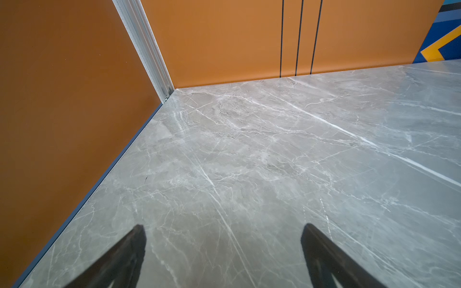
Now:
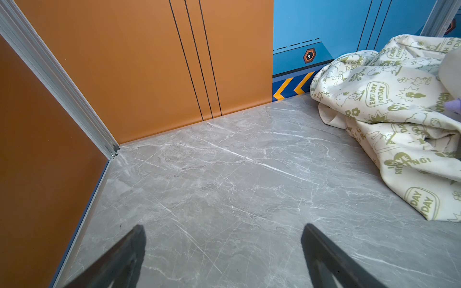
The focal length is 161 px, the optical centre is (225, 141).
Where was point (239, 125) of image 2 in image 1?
[345, 87]
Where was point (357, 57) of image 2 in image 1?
out of view
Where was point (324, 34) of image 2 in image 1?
out of view
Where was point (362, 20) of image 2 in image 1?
out of view
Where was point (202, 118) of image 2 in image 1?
[280, 74]
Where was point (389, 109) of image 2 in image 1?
out of view
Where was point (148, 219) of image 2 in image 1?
[180, 184]
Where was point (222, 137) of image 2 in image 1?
[312, 99]
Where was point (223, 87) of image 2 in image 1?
[331, 22]
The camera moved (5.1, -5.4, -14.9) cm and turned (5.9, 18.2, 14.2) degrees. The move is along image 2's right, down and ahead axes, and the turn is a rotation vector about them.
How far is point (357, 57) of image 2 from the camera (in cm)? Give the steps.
Same point in image 1: out of view, so can't triangulate
Depth ≈ 48.7 cm
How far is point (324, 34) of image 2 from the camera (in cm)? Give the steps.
Same point in image 1: out of view, so can't triangulate
Depth ≈ 52.5 cm
